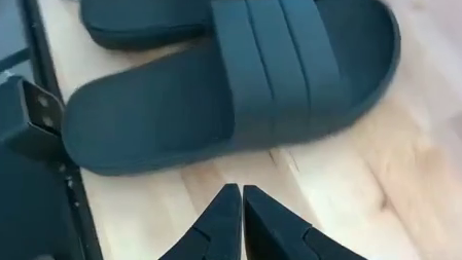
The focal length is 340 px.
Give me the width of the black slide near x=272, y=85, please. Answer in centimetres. 9.2 cm
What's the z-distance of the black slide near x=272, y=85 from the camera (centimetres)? 19.1 cm
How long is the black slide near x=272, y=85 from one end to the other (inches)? 8.9 in
